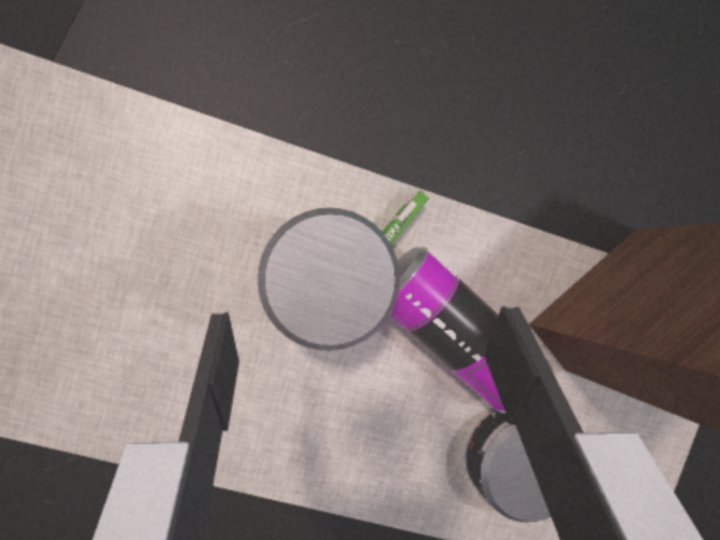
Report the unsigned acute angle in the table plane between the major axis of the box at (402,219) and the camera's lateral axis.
50 deg.
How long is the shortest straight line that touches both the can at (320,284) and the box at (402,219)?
9 millimeters.
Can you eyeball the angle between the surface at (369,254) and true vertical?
90 deg.
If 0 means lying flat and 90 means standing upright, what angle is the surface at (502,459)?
0 deg.
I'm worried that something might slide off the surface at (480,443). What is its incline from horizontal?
90 deg.
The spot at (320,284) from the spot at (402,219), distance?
121 millimeters.
